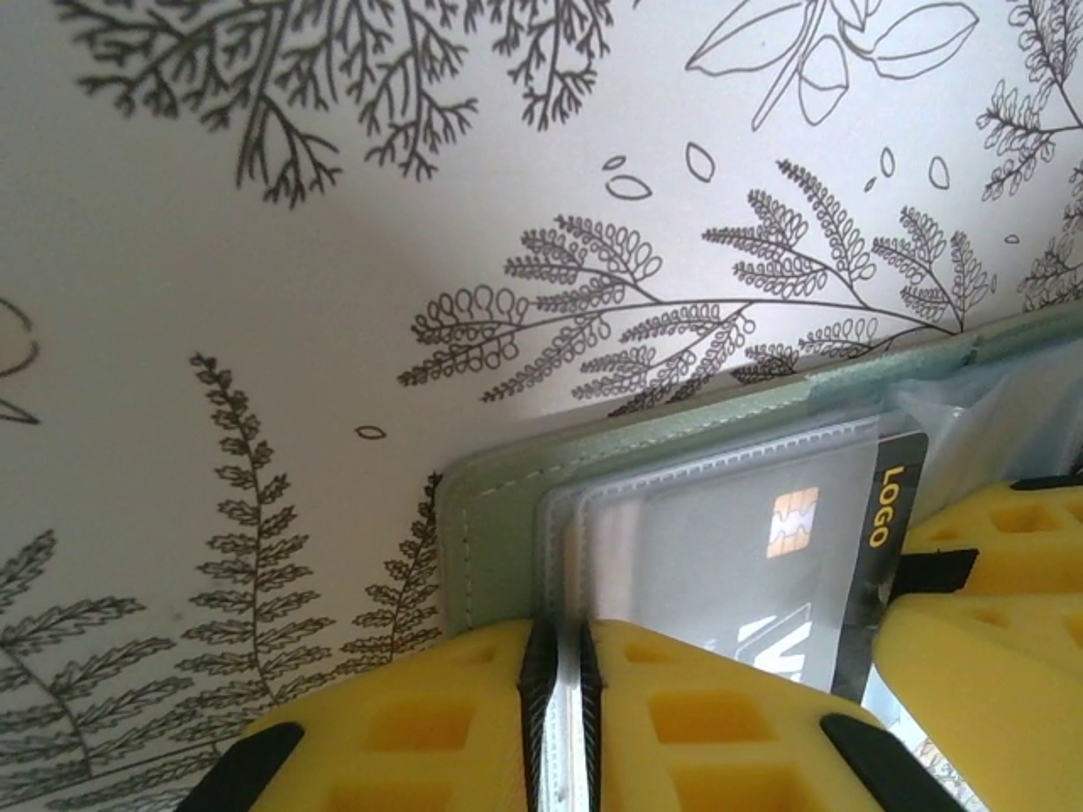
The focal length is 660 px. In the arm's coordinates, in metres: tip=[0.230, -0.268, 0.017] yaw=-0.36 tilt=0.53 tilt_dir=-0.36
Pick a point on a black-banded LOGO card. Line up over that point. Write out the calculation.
Black-banded LOGO card: pixel (890, 508)
Going straight down, the gripper lands at: (559, 648)
Gap right in the picture: about 0.058 m
Gap up in the picture: about 0.009 m
Picture right, in the arm's axes = (cos(yaw), sin(yaw)) = (cos(-0.36), sin(-0.36)) = (0.936, -0.352)
Picture up, in the arm's axes = (-sin(yaw), cos(yaw)) = (0.352, 0.936)
Move = gap right * picture right + gap up * picture up = 0.058 * (0.936, -0.352) + 0.009 * (0.352, 0.936) = (0.057, -0.012) m
Goal = tip + move = (0.230, -0.268) + (0.057, -0.012) = (0.287, -0.280) m
Distance to move = sqrt(0.057^2 + (-0.012)^2) = 0.058 m
Lined up before the move (within 0.02 m)? 0.058 >= 0.02, so no
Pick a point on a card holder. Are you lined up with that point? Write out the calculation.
Card holder: pixel (508, 499)
Going straight down, the gripper lands at: (559, 648)
Gap right in the picture: about -0.007 m
Gap up in the picture: about 0.026 m
Picture right, in the arm's axes = (cos(yaw), sin(yaw)) = (cos(-0.36), sin(-0.36)) = (0.936, -0.352)
Picture up, in the arm's axes = (-sin(yaw), cos(yaw)) = (0.352, 0.936)
Move = gap right * picture right + gap up * picture up = -0.007 * (0.936, -0.352) + 0.026 * (0.352, 0.936) = (0.003, 0.027) m
Goal = tip + move = (0.230, -0.268) + (0.003, 0.027) = (0.233, -0.241) m
Distance to move = sqrt(0.003^2 + 0.027^2) = 0.027 m
Lined up (within 0.02 m)? 0.027 >= 0.02, so no
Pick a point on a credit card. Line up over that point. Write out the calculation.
Credit card: pixel (796, 516)
Going straight down, the gripper lands at: (559, 648)
Gap right in the picture: about 0.038 m
Gap up in the picture: about 0.011 m
Picture right, in the arm's axes = (cos(yaw), sin(yaw)) = (cos(-0.36), sin(-0.36)) = (0.936, -0.352)
Picture up, in the arm's axes = (-sin(yaw), cos(yaw)) = (0.352, 0.936)
Move = gap right * picture right + gap up * picture up = 0.038 * (0.936, -0.352) + 0.011 * (0.352, 0.936) = (0.039, -0.003) m
Goal = tip + move = (0.230, -0.268) + (0.039, -0.003) = (0.269, -0.271) m
Distance to move = sqrt(0.039^2 + (-0.003)^2) = 0.039 m
Lined up before the move (within 0.02 m)? 0.039 >= 0.02, so no
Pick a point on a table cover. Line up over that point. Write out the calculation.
Table cover: pixel (254, 254)
Going straight down, the gripper lands at: (559, 648)
Gap right in the picture: about -0.029 m
Gap up in the picture: about 0.059 m
Picture right, in the arm's axes = (cos(yaw), sin(yaw)) = (cos(-0.36), sin(-0.36)) = (0.936, -0.352)
Picture up, in the arm's axes = (-sin(yaw), cos(yaw)) = (0.352, 0.936)
Move = gap right * picture right + gap up * picture up = -0.029 * (0.936, -0.352) + 0.059 * (0.352, 0.936) = (-0.006, 0.065) m
Goal = tip + move = (0.230, -0.268) + (-0.006, 0.065) = (0.224, -0.203) m
Distance to move = sqrt((-0.006)^2 + 0.065^2) = 0.065 m
Lined up before the move (within 0.02 m)? 0.065 >= 0.02, so no
